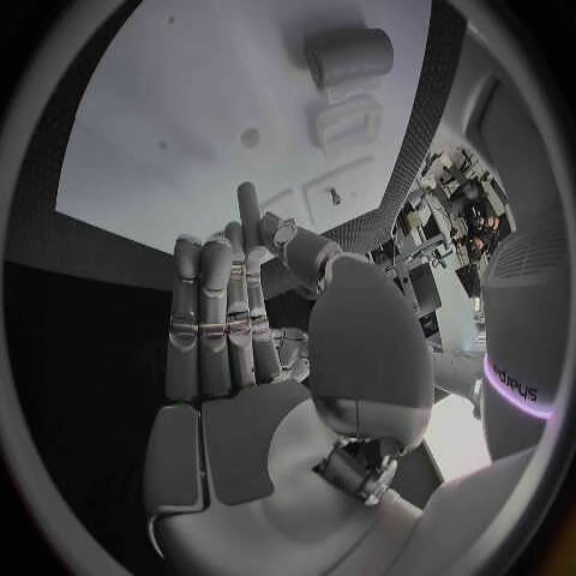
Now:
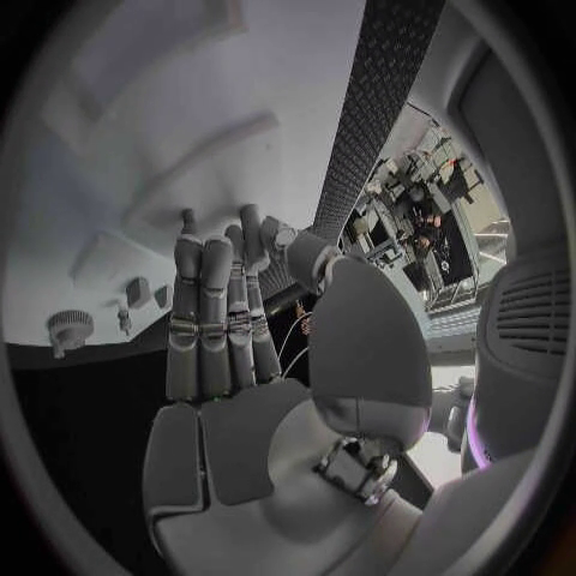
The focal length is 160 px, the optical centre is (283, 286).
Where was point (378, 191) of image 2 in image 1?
[433, 185]
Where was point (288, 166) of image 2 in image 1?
[373, 174]
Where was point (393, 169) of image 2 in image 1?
[447, 164]
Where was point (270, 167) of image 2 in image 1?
[366, 174]
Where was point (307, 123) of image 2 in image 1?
[384, 157]
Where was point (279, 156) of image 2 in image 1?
[370, 170]
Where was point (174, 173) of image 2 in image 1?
[334, 171]
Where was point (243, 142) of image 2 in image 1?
[360, 164]
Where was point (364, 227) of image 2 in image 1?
[417, 221]
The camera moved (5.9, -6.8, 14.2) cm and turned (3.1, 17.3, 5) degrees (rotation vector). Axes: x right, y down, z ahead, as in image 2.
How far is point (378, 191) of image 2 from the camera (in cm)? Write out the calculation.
Same point in image 1: (433, 185)
Lens distortion: too large to triangulate
Estimated depth ≈ 183.6 cm
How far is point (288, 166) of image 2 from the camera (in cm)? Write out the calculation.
Same point in image 1: (373, 174)
Lens distortion: too large to triangulate
Estimated depth ≈ 11.2 cm
